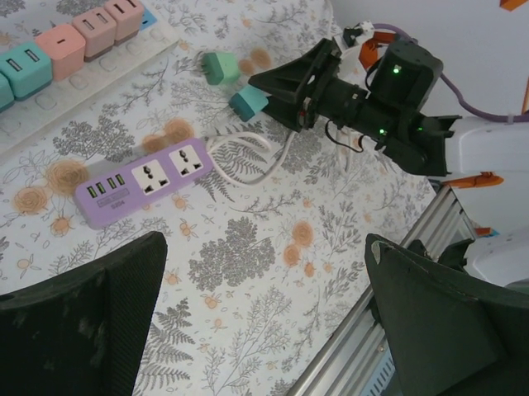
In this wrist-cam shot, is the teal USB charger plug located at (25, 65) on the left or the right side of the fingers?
Left
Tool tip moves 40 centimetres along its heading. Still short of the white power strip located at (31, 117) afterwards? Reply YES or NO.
NO
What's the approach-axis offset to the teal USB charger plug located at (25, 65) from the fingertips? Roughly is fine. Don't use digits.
Nineteen centimetres
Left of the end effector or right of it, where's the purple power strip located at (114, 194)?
Left
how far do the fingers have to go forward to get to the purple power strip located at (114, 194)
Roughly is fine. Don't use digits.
Fourteen centimetres
